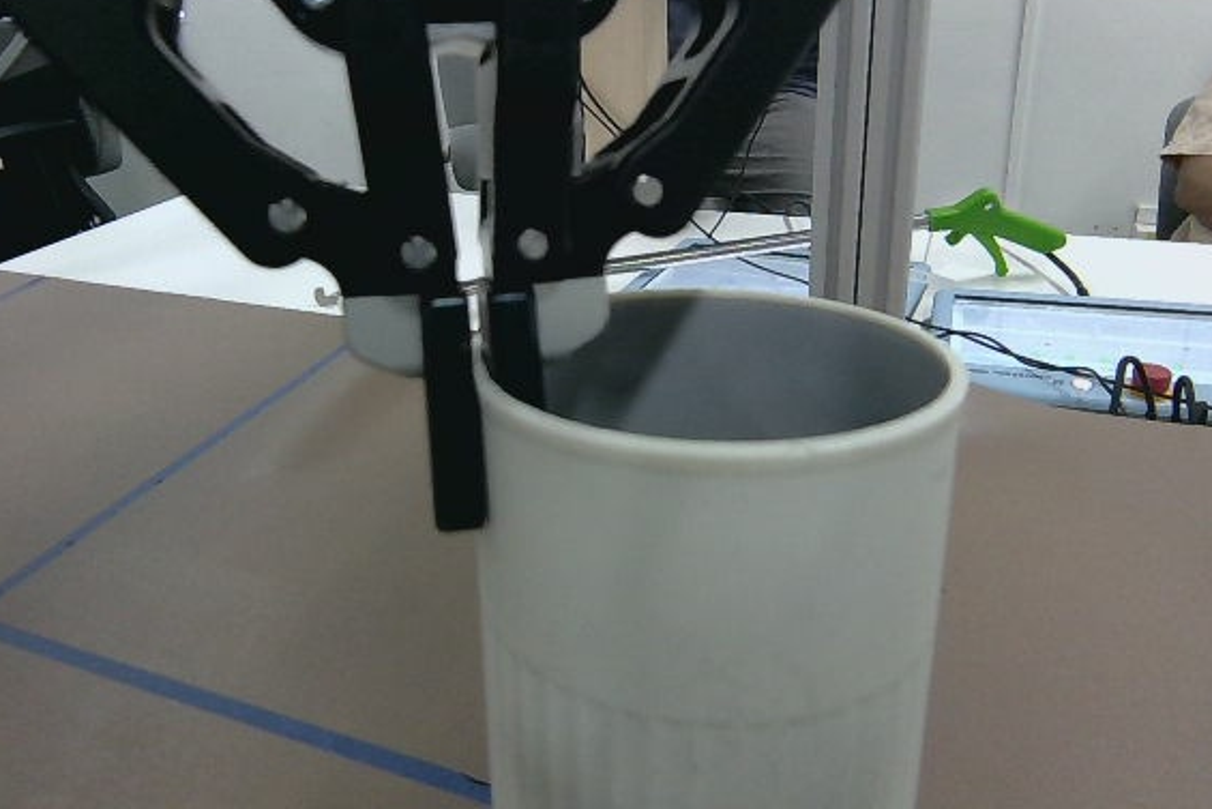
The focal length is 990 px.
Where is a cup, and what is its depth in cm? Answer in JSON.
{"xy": [713, 539], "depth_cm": 14.6}
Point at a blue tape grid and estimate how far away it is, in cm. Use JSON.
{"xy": [279, 724], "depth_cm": 43.5}
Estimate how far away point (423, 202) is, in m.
0.158
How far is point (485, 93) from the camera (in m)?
0.173
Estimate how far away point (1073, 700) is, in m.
0.424
